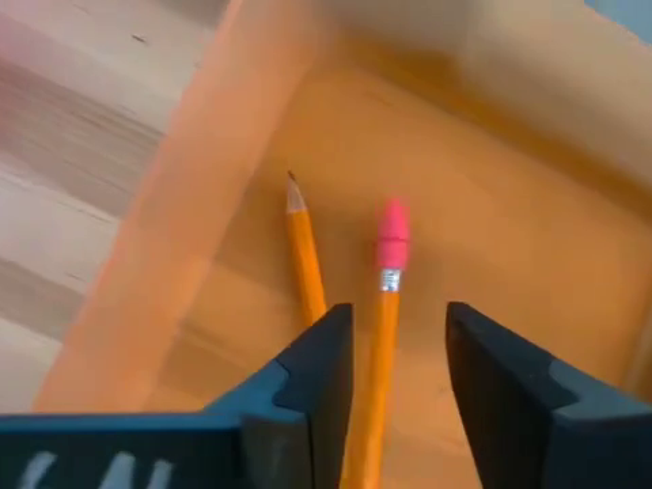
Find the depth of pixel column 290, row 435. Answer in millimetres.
It's about 45 millimetres away.
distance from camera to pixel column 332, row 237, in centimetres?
Close to 15.9 centimetres.
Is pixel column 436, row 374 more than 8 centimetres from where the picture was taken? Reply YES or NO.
YES
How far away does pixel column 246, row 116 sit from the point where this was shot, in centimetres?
Pixel column 246, row 116 sits about 15.8 centimetres away.
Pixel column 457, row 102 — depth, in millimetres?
Pixel column 457, row 102 sits about 160 millimetres away.
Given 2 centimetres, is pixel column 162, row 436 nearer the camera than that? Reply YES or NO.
NO
